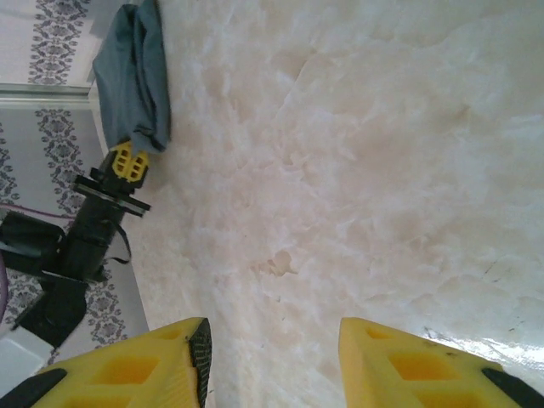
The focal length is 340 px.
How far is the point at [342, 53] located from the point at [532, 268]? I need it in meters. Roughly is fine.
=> 0.19 metres
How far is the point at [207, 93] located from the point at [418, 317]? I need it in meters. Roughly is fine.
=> 0.32 metres
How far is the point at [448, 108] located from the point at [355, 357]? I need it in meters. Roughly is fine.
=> 0.18 metres
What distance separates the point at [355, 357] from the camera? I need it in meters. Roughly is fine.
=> 0.08 metres
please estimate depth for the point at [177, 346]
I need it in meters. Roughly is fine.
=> 0.07 metres
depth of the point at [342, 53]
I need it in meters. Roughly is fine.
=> 0.25 metres
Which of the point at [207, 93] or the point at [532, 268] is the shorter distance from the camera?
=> the point at [532, 268]
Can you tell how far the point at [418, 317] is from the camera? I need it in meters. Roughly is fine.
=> 0.25 metres
